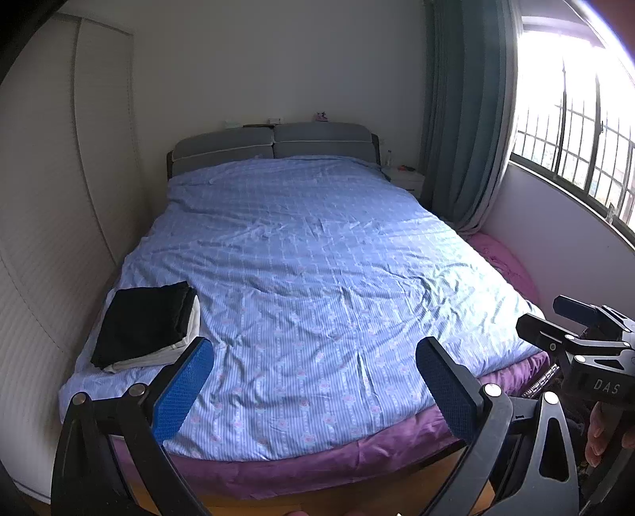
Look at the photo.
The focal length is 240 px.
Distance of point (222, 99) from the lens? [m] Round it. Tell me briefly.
Estimated at 1.69 metres.
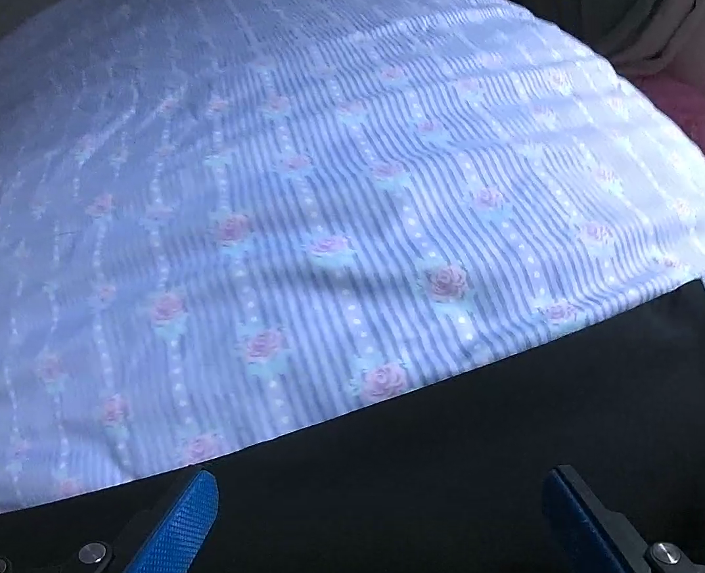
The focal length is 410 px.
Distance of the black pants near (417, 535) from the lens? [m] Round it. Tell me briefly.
Estimated at 0.15 metres.
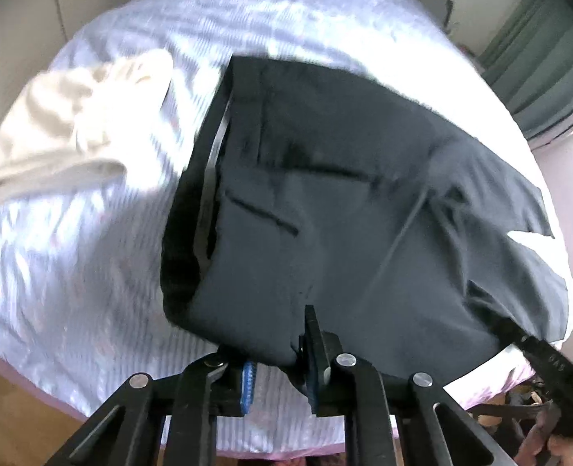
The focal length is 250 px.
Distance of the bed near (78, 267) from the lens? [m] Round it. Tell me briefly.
Estimated at 0.20 metres.
